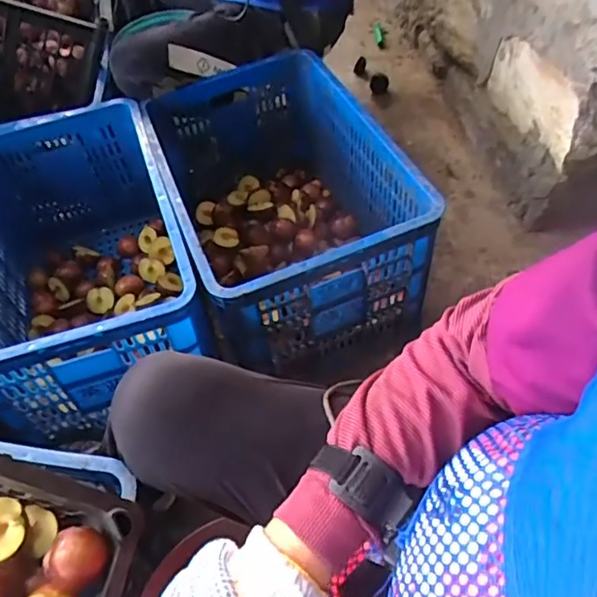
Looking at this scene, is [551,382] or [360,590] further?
[360,590]

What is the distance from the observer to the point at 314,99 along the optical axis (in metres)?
1.160

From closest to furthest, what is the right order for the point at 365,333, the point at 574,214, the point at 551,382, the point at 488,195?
1. the point at 551,382
2. the point at 365,333
3. the point at 574,214
4. the point at 488,195

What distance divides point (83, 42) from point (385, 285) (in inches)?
30.39

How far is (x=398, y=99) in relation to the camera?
4.803 ft

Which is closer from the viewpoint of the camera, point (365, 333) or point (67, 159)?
point (365, 333)

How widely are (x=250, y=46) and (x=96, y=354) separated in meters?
0.687

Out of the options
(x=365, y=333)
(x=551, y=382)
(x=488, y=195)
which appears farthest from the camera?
(x=488, y=195)

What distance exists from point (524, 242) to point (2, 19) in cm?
111.5

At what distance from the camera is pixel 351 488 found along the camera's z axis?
359 mm

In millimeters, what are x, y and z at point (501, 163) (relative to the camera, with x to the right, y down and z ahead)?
(435, -291, 1188)

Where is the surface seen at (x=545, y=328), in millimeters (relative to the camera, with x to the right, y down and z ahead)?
(136, 16, 310)

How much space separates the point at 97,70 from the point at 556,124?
88.2 cm

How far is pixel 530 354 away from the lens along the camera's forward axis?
321mm

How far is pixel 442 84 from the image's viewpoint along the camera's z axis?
1.417 m

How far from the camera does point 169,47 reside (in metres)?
0.992

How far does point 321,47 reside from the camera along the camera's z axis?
3.871ft

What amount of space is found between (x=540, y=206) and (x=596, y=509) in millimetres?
968

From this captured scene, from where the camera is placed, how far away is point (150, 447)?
503 mm

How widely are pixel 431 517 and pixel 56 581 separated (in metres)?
0.378

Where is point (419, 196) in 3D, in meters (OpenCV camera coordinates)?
(0.190, -0.163, 0.874)

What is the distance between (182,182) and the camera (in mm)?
1240

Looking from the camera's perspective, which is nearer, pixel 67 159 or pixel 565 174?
pixel 565 174
